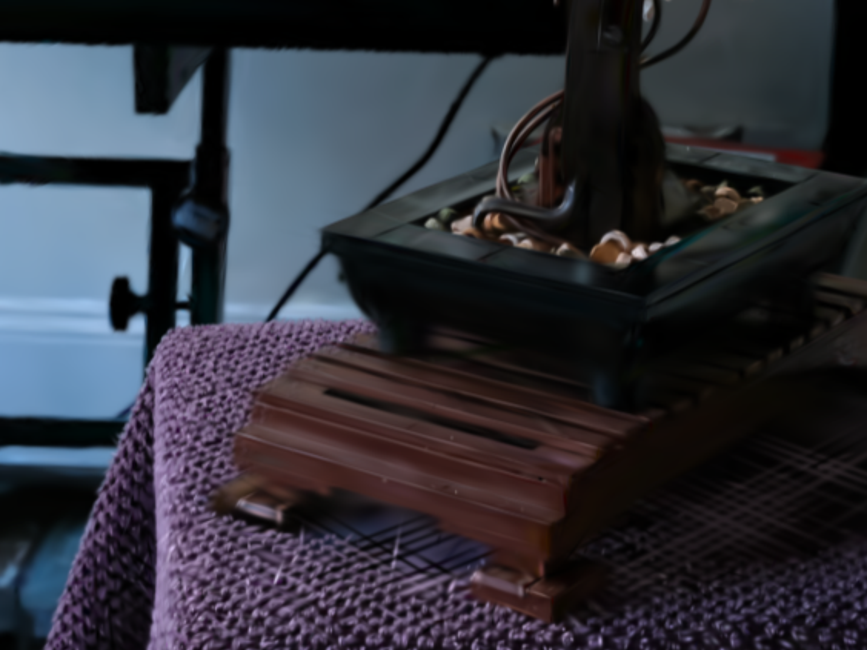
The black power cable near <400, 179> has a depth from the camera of 2.430 metres.
